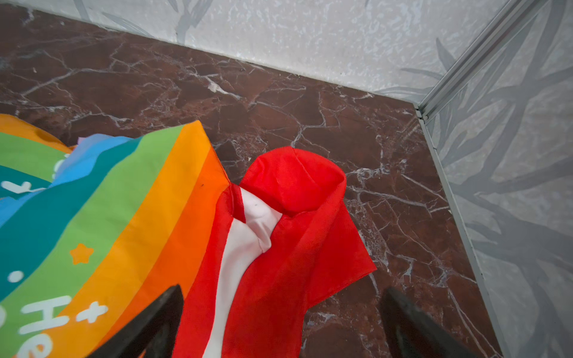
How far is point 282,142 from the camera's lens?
0.342m

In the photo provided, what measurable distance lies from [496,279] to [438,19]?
436 mm

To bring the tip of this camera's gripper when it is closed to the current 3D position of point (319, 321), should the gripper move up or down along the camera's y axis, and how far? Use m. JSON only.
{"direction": "down", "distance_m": 0.096}

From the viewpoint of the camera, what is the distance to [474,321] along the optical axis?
0.827 feet

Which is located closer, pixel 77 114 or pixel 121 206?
pixel 121 206

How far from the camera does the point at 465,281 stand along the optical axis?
276mm

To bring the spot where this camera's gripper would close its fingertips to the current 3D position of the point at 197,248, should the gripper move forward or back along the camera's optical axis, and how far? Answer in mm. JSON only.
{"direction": "forward", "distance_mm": 110}

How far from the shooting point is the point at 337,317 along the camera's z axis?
0.748ft

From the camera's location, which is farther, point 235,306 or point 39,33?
point 39,33

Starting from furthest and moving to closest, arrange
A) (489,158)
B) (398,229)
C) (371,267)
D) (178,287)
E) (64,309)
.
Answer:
1. (489,158)
2. (398,229)
3. (371,267)
4. (64,309)
5. (178,287)

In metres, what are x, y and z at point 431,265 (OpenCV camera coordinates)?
(0.212, 0.110, 0.280)

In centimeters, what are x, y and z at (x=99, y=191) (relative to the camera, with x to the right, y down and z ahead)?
(-16.2, 0.9, 18.1)

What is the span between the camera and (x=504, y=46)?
36.7 cm

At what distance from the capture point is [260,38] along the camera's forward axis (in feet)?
1.429

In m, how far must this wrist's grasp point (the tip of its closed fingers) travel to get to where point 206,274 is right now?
0.132

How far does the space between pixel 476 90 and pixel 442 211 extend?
10.39 inches

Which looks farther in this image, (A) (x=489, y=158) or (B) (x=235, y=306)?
(A) (x=489, y=158)

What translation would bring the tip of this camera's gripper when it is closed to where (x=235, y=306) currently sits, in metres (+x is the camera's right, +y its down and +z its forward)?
(-0.040, 0.061, 0.096)

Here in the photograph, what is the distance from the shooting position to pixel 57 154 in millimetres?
226

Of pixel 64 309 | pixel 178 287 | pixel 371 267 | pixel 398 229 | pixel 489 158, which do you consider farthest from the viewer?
pixel 489 158

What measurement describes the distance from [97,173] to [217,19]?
0.384 m

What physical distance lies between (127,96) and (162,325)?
14.74 inches

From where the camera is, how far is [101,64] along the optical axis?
1.174ft

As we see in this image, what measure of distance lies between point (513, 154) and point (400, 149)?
16.2 cm

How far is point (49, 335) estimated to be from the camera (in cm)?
14.3

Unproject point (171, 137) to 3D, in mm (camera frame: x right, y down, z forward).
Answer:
(-121, -45, 226)

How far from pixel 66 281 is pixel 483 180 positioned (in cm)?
57.8
